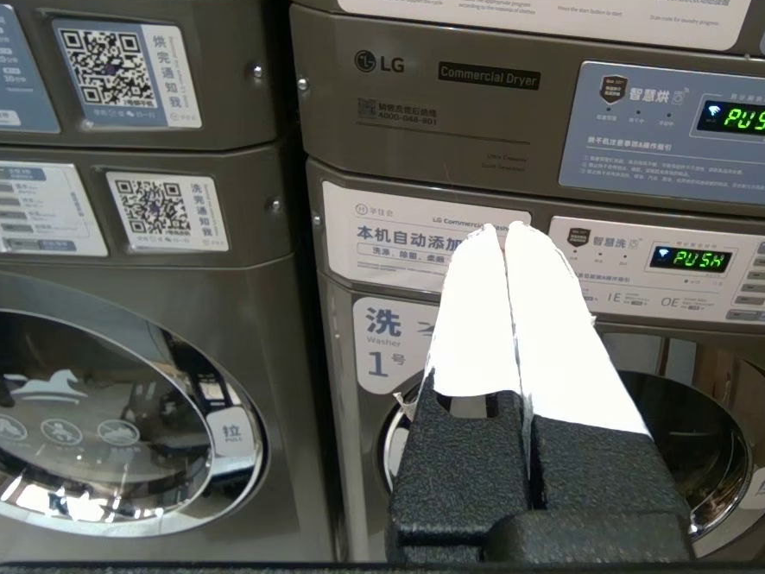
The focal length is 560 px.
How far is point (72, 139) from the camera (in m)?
0.491
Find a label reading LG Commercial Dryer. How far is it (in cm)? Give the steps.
Location: (489, 74)
Opposite edges: (438, 70), (539, 81)
Size in pixels = √((539 − 438)² + (81 − 70)²) = 102 px
Real size ≈ 7.7 cm
Distance = focal length × real size / size in pixels = 560 × 7.7 / 102 = 42.3 cm
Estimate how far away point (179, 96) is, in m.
0.474
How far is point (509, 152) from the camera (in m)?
0.457
